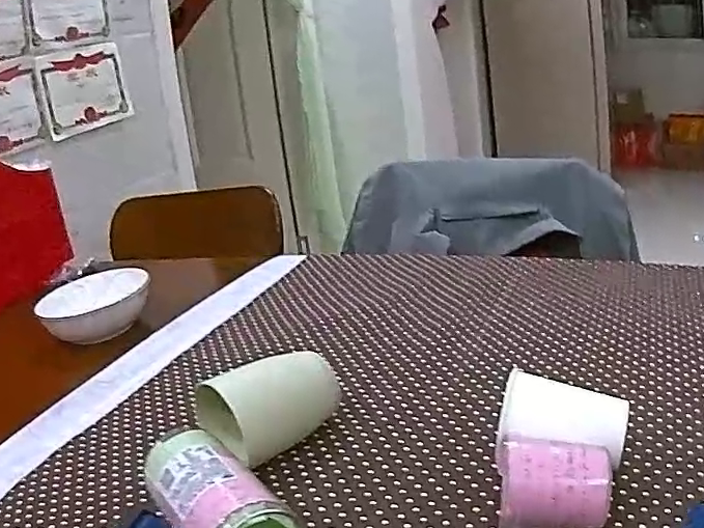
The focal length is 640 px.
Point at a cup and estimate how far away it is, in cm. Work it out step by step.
Pixel: (263, 406)
Endpoints: (245, 365), (293, 444)
Apparent size = sqrt((293 - 245)^2 + (444 - 365)^2) = 92 px
True size: about 7.3 cm
Depth = focal length * true size / apparent size = 640 * 7.3 / 92 = 50.8 cm
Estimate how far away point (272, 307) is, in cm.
81.2
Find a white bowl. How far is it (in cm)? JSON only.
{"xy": [102, 317], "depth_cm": 74.7}
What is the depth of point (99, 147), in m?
1.404
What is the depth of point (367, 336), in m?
0.701
